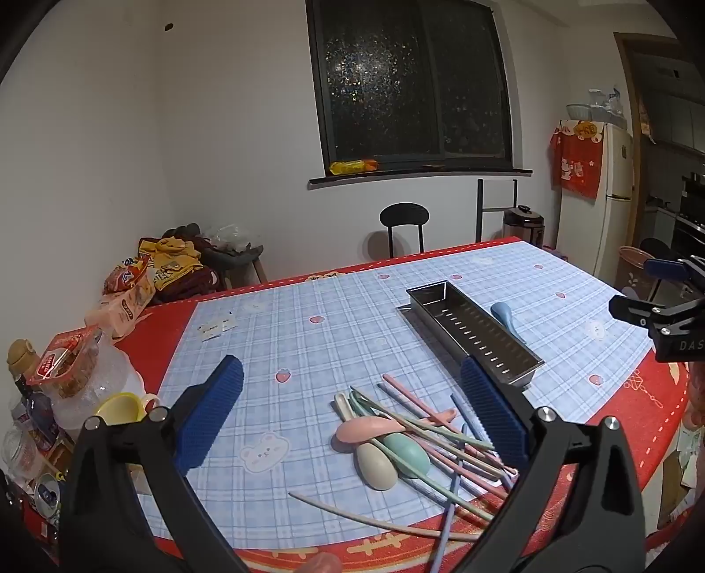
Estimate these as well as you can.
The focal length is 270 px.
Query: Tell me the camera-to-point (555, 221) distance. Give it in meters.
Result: 1.80m
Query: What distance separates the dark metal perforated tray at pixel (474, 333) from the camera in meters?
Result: 0.44m
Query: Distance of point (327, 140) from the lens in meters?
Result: 1.31m
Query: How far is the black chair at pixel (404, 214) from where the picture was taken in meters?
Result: 1.30m
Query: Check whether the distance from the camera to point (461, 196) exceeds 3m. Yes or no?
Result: no
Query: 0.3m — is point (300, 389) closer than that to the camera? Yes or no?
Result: no
